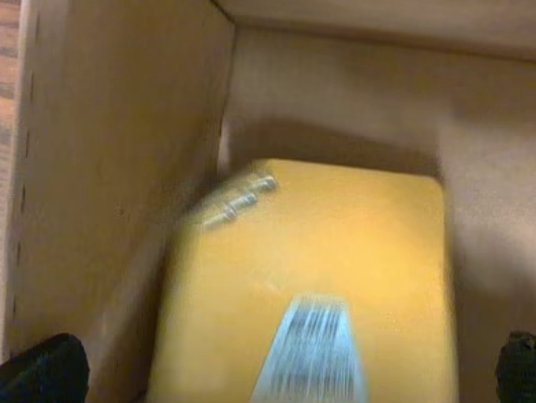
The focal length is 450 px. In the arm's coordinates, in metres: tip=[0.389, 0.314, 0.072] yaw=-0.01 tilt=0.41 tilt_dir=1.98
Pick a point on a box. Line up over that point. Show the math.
Box: pixel (520, 81)
Going straight down, the gripper lands at: (303, 327)
Gap right in the image ≈ 0.069 m
Gap up in the image ≈ 0.076 m
Image right, in the arm's axes = (cos(yaw), sin(yaw)) = (cos(-0.01), sin(-0.01)) = (1.000, -0.010)
Image up, in the arm's axes = (-sin(yaw), cos(yaw)) = (0.010, 1.000)
Move = gap right × image right + gap up × image up = 0.069 × (1.000, -0.010) + 0.076 × (0.010, 1.000) = (0.070, 0.075) m
Goal = tip + move = (0.389, 0.314) + (0.070, 0.075) = (0.459, 0.389) m
Length of the move = √(0.070² + 0.075²) = 0.103 m
Lined up before the move (within 0.02 m)? 0.103 ≥ 0.02, so no
